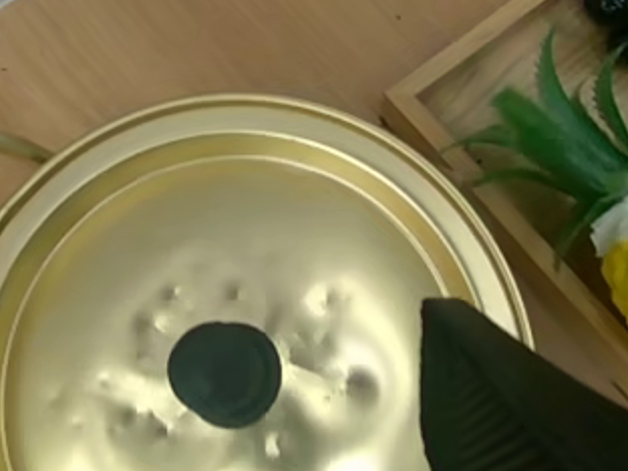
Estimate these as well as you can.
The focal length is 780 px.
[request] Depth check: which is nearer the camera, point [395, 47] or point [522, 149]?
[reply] Point [522, 149].
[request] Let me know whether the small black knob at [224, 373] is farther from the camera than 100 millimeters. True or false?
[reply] True.
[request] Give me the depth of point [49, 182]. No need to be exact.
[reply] About 238 millimeters.
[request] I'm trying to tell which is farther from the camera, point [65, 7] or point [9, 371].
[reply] Point [65, 7].
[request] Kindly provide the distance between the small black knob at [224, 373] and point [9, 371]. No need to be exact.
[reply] About 73 millimeters.
